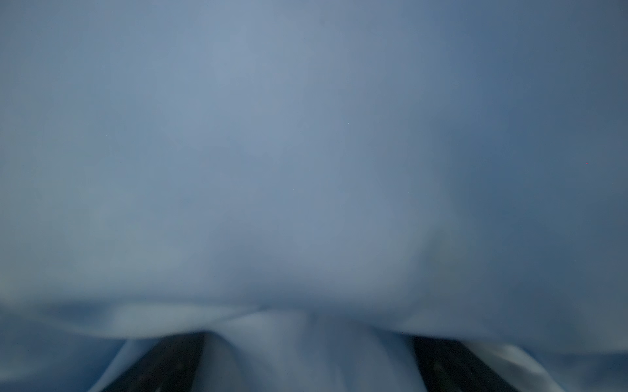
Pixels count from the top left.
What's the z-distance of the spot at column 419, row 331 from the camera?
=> ~0.084 metres
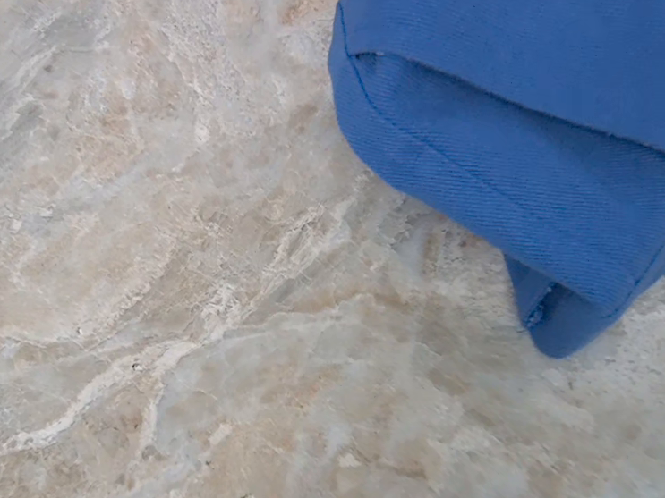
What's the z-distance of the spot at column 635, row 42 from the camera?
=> ~0.223 metres
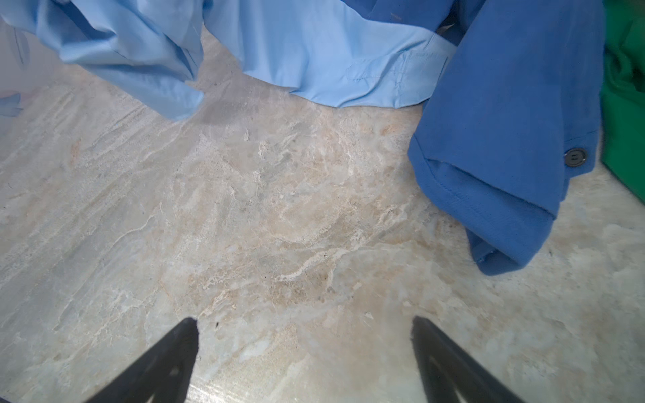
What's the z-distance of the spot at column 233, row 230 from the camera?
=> ~0.303 metres
